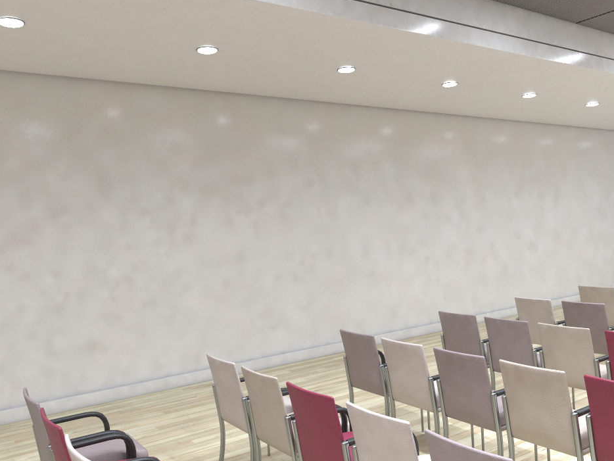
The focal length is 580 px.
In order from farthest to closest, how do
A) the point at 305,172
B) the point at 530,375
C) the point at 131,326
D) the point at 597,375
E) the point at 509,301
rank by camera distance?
the point at 509,301 → the point at 305,172 → the point at 131,326 → the point at 597,375 → the point at 530,375

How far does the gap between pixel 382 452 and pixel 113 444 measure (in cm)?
182

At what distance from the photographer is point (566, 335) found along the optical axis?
457 cm

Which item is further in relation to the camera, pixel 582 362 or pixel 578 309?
pixel 578 309

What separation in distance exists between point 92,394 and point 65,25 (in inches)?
148

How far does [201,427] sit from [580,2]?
5783 mm

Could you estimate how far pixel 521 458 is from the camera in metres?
4.25

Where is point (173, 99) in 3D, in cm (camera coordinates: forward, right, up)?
(692, -157, 154)

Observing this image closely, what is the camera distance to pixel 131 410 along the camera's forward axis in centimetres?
600

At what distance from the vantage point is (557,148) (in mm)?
11350

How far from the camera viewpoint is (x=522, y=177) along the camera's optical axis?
1070cm

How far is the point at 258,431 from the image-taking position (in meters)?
3.86

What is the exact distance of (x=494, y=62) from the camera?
648 centimetres

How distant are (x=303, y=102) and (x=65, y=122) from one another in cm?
312

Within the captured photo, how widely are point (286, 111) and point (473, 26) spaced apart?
2815 millimetres

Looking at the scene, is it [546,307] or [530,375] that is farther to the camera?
[546,307]

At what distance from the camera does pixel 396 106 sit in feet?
28.4

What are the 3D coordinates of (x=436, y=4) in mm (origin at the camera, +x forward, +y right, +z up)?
(5499, 1219, 2133)

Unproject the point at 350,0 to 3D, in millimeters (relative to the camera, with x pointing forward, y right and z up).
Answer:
(4909, 368, 1934)

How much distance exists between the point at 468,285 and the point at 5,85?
7.33 meters

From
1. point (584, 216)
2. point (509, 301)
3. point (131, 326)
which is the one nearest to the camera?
point (131, 326)

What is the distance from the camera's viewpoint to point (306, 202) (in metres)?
7.96

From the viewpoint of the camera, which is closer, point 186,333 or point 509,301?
point 186,333
